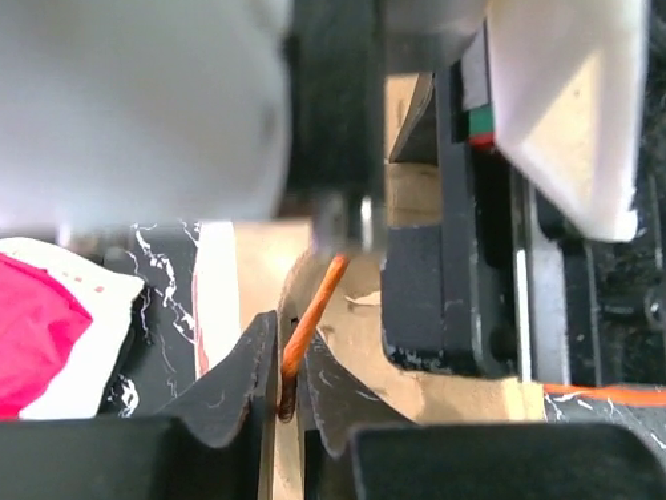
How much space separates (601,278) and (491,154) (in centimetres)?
2.0

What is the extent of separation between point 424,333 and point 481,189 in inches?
0.79

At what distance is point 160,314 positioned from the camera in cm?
51.2

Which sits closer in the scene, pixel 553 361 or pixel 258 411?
pixel 553 361

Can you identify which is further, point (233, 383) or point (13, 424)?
point (233, 383)

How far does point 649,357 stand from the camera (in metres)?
0.062

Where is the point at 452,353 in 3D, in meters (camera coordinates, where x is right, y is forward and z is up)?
(0.015, 0.066, -0.013)

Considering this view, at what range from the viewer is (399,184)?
0.175 meters

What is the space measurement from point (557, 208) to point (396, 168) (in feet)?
0.374

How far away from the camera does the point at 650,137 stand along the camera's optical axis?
6.5cm

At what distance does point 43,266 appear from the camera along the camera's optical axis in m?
0.514

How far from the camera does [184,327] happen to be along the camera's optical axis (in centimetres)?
50.2

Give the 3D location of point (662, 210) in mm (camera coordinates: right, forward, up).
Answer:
(40, 65, 5)

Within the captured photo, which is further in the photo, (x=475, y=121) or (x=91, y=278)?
(x=91, y=278)

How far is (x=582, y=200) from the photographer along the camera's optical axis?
2.44 inches

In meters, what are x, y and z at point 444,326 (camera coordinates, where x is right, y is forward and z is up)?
(0.014, 0.067, -0.010)

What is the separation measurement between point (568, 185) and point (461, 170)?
1.3cm

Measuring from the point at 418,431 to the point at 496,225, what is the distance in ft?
0.114

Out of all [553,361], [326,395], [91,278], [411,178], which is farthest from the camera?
[91,278]

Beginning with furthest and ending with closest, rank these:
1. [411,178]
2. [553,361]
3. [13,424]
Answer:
[411,178] → [553,361] → [13,424]

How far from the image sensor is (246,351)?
0.327ft

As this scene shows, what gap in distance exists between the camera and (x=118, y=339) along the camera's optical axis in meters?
0.483

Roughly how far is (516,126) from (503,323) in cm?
2.4
